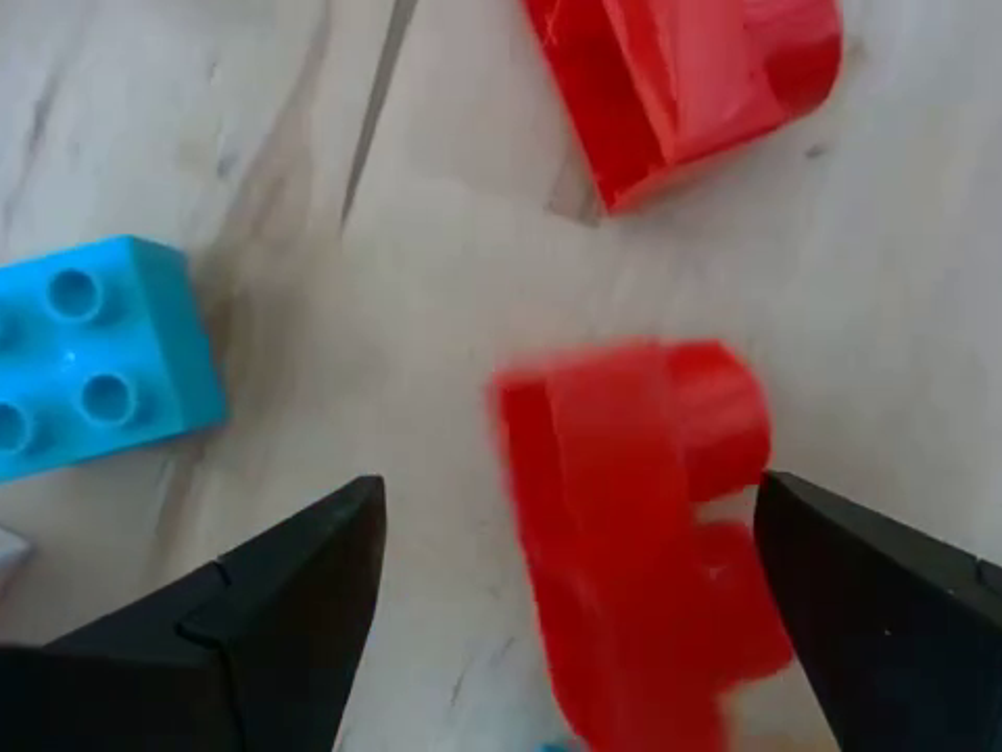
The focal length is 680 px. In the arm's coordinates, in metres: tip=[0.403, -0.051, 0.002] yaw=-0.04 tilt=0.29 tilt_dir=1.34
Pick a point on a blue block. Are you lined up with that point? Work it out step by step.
Blue block: at (72, 358)
Where the gripper would land: (577, 500)
Offset right in the image ≈ -0.078 m
Offset up in the image ≈ 0.023 m
Image right, in the arm's axes = (cos(yaw), sin(yaw)) = (cos(-0.04), sin(-0.04)) = (0.999, -0.040)
Image up, in the arm's axes = (-sin(yaw), cos(yaw)) = (0.040, 0.999)
Move = offset right × image right + offset up × image up = -0.078 × (0.999, -0.040) + 0.023 × (0.040, 0.999) = (-0.077, 0.026) m
New position = tip + move = (0.403, -0.051) + (-0.077, 0.026) = (0.326, -0.025) m
Distance to move = √((-0.077)² + 0.026²) = 0.081 m
Lined up (within 0.02 m)? 0.081 ≥ 0.02, so no
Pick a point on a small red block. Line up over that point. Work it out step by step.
Small red block: at (646, 521)
Where the gripper would land: (577, 500)
Offset right in the image ≈ 0.007 m
Offset up in the image ≈ 0.000 m
Image right, in the arm's axes = (cos(yaw), sin(yaw)) = (cos(-0.04), sin(-0.04)) = (0.999, -0.040)
Image up, in the arm's axes = (-sin(yaw), cos(yaw)) = (0.040, 0.999)
Move = offset right × image right + offset up × image up = 0.007 × (0.999, -0.040) + 0.000 × (0.040, 0.999) = (0.007, 0.000) m
New position = tip + move = (0.403, -0.051) + (0.007, 0.000) = (0.410, -0.051) m
Distance to move = √(0.007² + 0.000²) = 0.007 m
Lined up to begin with (within 0.02 m)? 0.007 < 0.02, so yes
